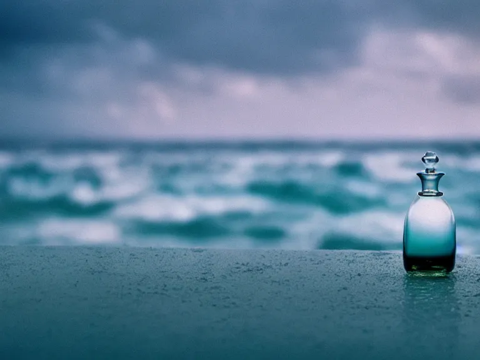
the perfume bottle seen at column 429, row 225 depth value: 95 cm
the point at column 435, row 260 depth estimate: 97 cm
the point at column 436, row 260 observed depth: 97 cm
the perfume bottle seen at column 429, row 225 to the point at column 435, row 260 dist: 4 cm
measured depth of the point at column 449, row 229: 96 cm
